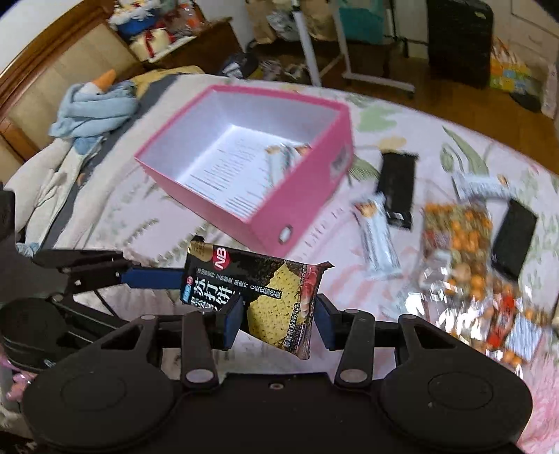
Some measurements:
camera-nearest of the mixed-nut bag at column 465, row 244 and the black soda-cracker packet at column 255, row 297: The black soda-cracker packet
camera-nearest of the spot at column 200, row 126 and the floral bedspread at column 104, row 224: The spot at column 200, row 126
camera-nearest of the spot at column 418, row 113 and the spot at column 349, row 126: The spot at column 349, row 126
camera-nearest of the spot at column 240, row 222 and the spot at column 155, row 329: The spot at column 155, row 329
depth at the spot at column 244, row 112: 454mm
